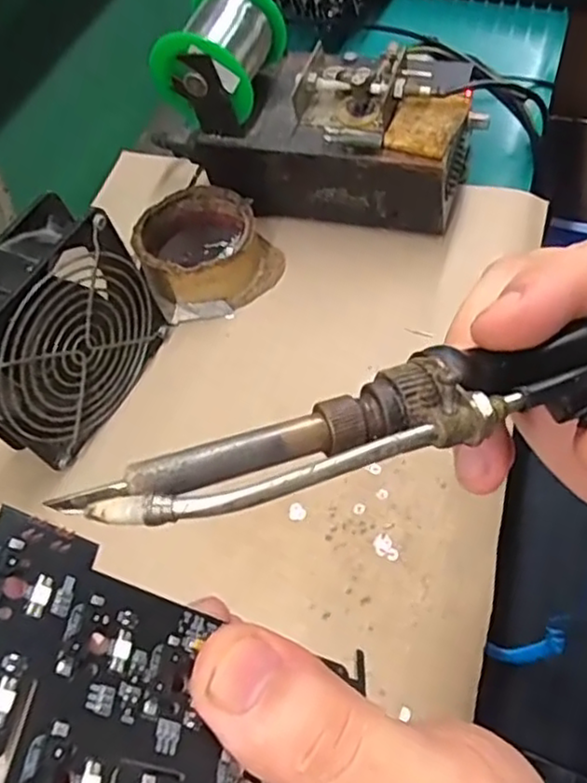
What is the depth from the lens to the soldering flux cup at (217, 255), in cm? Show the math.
Edge pixels: (169, 195), (243, 306)
True size across the line of sight ≈ 9.6 cm
Apparent size = √((243 - 169)² + (306 - 195)²) = 133 px
Focal length ≈ 670 px
Distance from the camera = focal length · true size / apparent size = 670 · 9.6 / 133 = 48.4 cm
